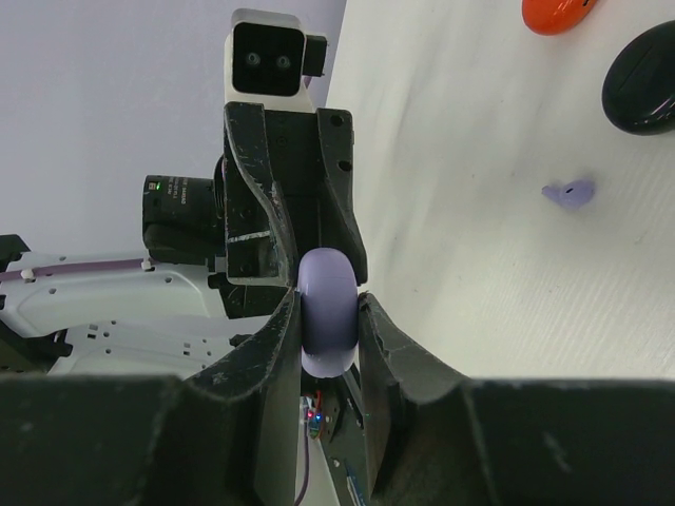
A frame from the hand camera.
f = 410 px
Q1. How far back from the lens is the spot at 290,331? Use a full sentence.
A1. The spot at 290,331 appears at a camera distance of 0.107 m.

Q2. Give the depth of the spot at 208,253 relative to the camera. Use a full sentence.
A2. The spot at 208,253 appears at a camera distance of 0.314 m.

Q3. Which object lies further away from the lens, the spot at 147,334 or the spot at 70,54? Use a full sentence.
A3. As for the spot at 147,334 and the spot at 70,54, the farther away is the spot at 70,54.

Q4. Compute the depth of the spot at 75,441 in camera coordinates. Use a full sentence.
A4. The picture puts the spot at 75,441 at a depth of 0.031 m.

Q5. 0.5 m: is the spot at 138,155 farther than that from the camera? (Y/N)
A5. Y

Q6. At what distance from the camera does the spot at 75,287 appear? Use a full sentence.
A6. The spot at 75,287 lies at roughly 0.338 m from the camera.

